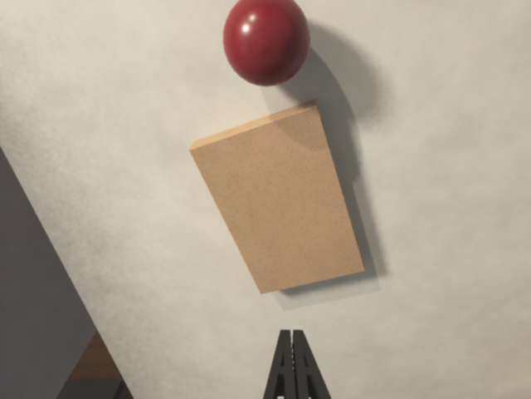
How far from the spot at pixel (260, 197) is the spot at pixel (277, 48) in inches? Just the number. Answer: 4.9
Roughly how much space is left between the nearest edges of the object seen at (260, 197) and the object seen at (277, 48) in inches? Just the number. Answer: 1.0
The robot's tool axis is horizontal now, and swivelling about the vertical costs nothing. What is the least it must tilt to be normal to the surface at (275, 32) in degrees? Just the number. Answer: 69
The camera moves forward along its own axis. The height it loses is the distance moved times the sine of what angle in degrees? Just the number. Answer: 60
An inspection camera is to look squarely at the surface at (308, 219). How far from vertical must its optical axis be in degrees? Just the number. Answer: 0
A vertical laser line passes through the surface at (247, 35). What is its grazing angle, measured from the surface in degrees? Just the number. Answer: 68
